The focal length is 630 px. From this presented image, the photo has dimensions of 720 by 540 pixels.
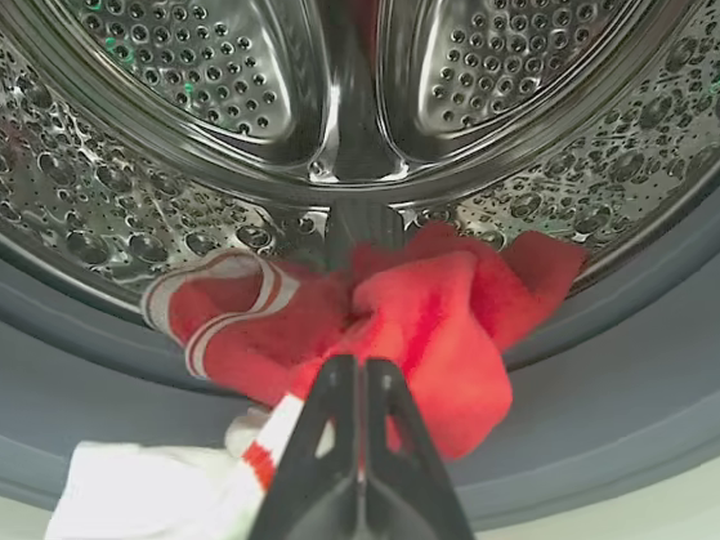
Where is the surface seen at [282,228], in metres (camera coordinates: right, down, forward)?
(-0.056, -0.029, 0.468)

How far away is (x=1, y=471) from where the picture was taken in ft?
0.601

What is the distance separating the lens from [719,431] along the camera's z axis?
0.533ft

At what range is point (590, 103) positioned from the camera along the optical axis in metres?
0.436

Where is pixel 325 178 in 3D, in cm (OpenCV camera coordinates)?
(-2.7, -7.0, 49.8)

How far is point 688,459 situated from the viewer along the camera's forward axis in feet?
0.567

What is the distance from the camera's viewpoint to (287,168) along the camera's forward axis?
1.622ft

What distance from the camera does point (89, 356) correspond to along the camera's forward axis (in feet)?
0.737

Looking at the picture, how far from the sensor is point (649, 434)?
168mm

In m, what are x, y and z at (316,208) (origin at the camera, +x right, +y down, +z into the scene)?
(-0.033, -0.046, 0.490)

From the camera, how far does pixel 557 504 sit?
0.650ft

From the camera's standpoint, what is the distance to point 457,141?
1.576 feet
